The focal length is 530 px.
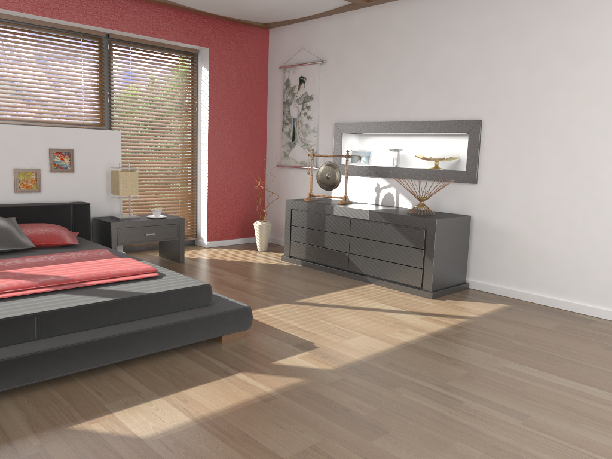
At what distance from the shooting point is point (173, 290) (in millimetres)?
2832

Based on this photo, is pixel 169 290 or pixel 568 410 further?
pixel 169 290

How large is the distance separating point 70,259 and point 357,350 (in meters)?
1.89

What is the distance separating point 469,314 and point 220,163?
3.24m

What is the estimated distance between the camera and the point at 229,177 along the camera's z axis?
19.3 feet

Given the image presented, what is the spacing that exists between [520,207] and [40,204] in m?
3.81

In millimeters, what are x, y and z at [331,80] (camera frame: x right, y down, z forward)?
(257, -1502, 5362)

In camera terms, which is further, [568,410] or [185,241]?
[185,241]

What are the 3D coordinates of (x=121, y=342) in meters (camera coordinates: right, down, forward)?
(-0.87, 0.53, 2.49)

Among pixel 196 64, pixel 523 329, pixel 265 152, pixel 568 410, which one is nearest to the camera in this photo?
pixel 568 410

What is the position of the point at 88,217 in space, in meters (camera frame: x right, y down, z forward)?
(-1.88, -0.11, 4.57)

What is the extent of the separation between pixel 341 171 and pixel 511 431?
354cm

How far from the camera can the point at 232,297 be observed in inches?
152

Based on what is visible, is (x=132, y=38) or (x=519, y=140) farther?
(x=132, y=38)

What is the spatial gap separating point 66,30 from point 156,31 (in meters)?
0.80

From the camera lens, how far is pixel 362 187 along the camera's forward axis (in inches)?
203

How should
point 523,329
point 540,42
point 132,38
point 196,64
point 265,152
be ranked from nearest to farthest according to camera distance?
point 523,329 → point 540,42 → point 132,38 → point 196,64 → point 265,152

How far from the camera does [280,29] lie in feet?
19.2

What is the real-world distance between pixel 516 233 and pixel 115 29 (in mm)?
3896

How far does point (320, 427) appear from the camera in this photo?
2067mm

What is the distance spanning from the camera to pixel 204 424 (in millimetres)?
2062

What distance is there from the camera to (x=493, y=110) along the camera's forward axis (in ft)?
13.6

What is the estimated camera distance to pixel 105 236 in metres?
4.56
